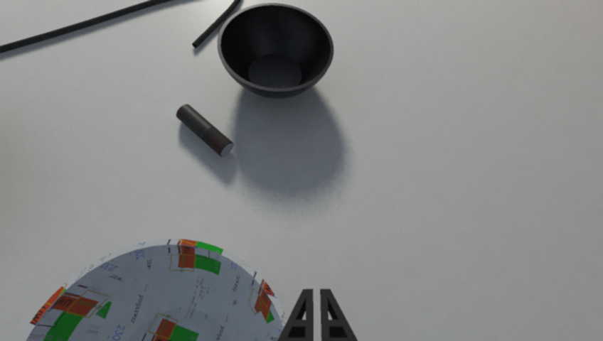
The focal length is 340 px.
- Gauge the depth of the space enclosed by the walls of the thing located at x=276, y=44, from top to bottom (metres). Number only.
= 0.03
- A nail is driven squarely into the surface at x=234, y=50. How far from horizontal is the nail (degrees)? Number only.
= 32
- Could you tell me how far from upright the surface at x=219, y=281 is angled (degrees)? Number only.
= 41
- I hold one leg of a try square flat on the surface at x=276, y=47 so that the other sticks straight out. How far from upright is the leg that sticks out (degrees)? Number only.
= 50
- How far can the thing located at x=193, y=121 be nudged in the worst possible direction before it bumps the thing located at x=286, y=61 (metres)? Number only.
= 0.04
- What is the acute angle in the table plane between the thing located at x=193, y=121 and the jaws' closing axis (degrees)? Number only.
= 41
